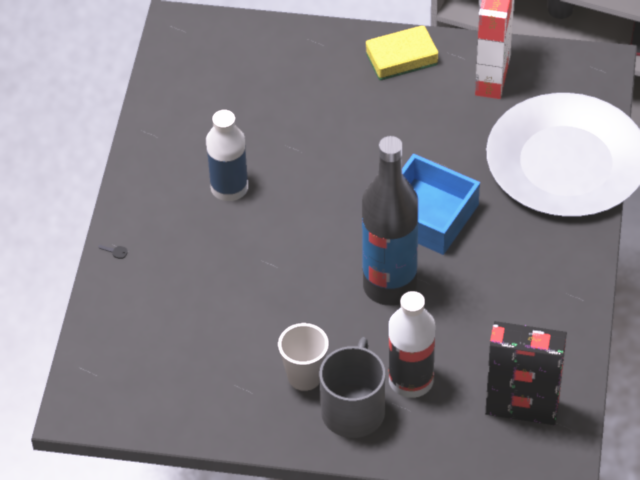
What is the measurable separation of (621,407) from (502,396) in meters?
0.904

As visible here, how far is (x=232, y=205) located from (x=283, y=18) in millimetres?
379

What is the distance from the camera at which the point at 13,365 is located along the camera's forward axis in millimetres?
3906

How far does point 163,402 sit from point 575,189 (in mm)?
685

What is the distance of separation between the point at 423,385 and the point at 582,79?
626 mm

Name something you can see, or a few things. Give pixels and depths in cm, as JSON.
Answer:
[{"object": "bottle", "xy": [389, 229], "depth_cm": 299.0}, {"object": "sponge", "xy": [401, 53], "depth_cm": 338.0}]

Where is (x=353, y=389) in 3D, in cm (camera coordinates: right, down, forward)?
(4.5, 20.3, 303.4)

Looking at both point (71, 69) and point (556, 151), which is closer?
point (556, 151)

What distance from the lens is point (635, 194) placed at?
13.496ft

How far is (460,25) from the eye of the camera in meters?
4.189

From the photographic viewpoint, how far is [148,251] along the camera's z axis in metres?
3.193

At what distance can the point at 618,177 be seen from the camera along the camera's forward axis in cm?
324.8

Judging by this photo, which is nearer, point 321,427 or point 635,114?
point 321,427

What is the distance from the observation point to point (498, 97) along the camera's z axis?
3355 mm

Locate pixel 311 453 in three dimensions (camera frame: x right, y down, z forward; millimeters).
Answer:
(-11, 284, 2977)

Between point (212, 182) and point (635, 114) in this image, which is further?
point (635, 114)

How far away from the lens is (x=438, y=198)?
3238 millimetres

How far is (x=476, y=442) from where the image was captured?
2982 millimetres
